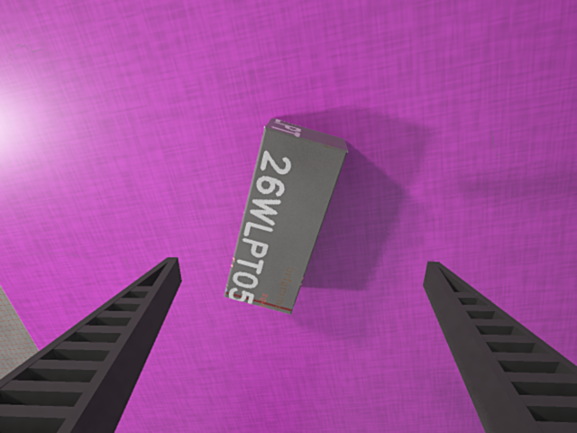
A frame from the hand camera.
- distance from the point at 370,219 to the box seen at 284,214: 50 millimeters
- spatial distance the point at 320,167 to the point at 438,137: 60 millimeters
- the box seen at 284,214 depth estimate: 159 millimeters
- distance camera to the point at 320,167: 150 millimeters
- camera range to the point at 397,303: 204 millimeters
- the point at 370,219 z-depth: 185 millimeters
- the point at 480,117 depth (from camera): 161 millimeters
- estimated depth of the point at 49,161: 185 millimeters
